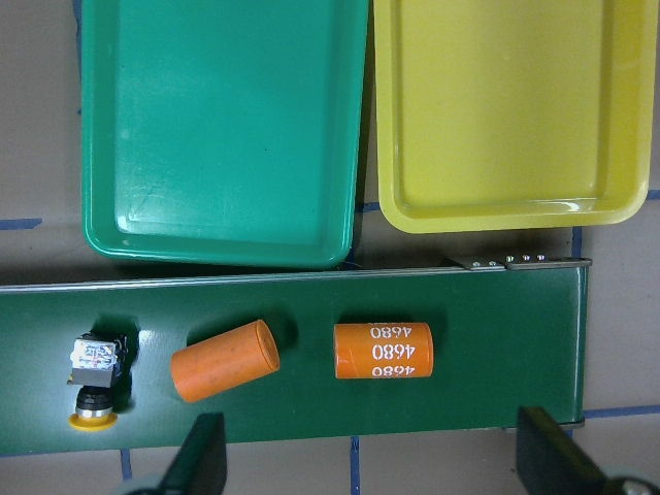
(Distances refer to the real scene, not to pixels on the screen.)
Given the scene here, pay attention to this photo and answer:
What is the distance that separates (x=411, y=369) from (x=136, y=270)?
283mm

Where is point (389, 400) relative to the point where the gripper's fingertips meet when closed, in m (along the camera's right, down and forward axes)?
(0.040, 0.081, 0.275)

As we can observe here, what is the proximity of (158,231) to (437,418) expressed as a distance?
319 mm

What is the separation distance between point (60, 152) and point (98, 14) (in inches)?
5.15

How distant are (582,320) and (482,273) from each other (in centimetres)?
10.2

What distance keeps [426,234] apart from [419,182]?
54mm

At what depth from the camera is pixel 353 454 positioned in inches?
20.18

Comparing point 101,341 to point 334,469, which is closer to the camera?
point 101,341

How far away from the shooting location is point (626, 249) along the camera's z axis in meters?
0.498

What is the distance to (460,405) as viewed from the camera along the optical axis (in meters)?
0.438

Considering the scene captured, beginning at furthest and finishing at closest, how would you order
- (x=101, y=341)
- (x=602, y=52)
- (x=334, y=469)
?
(x=334, y=469) → (x=602, y=52) → (x=101, y=341)

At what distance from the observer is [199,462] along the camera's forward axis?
4.71 inches

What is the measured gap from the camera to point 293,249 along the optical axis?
18.51 inches

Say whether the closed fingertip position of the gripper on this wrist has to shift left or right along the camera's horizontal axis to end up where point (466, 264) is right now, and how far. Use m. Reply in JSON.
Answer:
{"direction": "right", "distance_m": 0.110}

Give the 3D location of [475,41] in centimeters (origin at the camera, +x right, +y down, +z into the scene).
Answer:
(13.7, -19.7, 45.8)

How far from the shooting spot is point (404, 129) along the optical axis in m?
0.466

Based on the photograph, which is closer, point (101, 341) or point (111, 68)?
point (101, 341)

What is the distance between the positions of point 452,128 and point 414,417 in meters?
0.276

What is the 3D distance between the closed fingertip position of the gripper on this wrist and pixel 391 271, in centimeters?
27.7

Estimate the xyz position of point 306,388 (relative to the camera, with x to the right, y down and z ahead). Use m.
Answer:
(-0.023, 0.126, 0.431)

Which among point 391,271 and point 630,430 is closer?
point 391,271

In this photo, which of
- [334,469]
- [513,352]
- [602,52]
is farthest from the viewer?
[334,469]

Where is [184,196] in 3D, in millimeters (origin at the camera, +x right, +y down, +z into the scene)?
(-144, -50, 467)

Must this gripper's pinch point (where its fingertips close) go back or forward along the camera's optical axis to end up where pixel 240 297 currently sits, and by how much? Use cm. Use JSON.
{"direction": "forward", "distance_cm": 25.8}

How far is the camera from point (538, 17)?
0.457 m

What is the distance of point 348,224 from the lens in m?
0.455

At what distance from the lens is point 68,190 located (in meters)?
0.462
